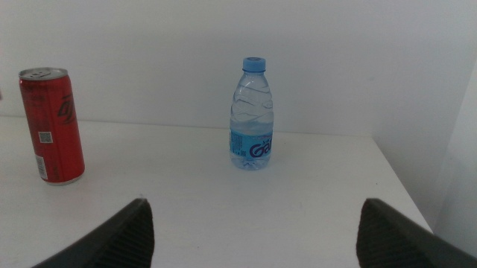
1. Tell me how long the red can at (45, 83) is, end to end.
about 155 mm
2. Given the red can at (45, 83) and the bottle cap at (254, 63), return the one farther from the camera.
the bottle cap
